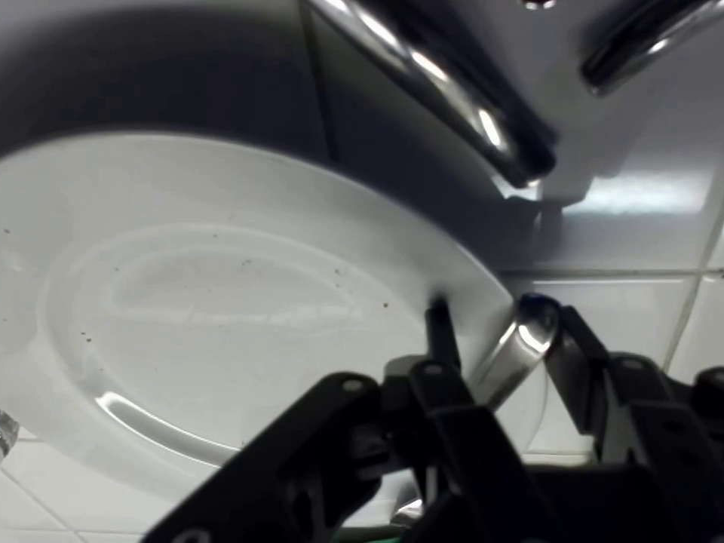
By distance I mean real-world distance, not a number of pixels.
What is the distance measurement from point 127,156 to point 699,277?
0.556ft

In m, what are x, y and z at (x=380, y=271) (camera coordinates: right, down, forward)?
(0.005, 0.000, 0.158)

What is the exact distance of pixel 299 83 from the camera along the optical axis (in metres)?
0.146

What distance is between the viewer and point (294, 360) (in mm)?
204

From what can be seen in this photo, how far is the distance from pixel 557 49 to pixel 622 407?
0.084 metres

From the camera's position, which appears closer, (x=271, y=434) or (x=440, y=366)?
(x=271, y=434)

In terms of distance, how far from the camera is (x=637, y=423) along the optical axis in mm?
95

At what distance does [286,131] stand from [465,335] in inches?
3.11

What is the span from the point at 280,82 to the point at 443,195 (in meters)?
0.055

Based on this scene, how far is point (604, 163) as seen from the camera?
0.148m

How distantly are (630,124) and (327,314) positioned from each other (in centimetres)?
10.7

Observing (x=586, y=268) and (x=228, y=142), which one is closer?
(x=228, y=142)

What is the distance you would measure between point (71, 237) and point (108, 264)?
15mm

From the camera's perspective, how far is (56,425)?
0.755 feet

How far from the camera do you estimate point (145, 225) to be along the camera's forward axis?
16.1 centimetres

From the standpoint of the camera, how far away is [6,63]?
15.5 cm

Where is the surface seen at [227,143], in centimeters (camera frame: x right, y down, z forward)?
(-3.0, -2.9, 12.8)

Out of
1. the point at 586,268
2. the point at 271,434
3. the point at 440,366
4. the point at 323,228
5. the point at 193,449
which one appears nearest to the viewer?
the point at 271,434

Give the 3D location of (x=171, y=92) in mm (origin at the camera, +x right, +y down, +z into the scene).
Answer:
(-51, -48, 153)

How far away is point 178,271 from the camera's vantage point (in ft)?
0.588

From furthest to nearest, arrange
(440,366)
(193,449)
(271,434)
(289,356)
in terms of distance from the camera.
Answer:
(193,449) → (289,356) → (440,366) → (271,434)

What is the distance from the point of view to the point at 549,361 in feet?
0.534

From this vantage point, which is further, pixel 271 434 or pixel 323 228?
pixel 323 228
